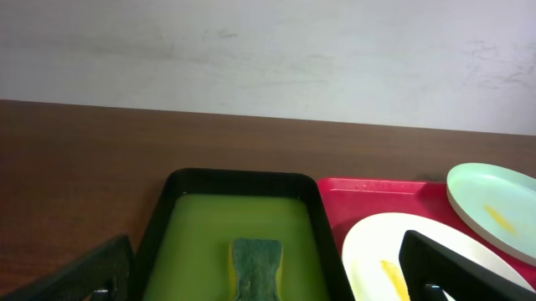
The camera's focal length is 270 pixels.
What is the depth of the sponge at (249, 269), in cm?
25.4
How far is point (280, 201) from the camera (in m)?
0.368
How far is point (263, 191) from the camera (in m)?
0.370
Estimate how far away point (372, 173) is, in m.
0.462
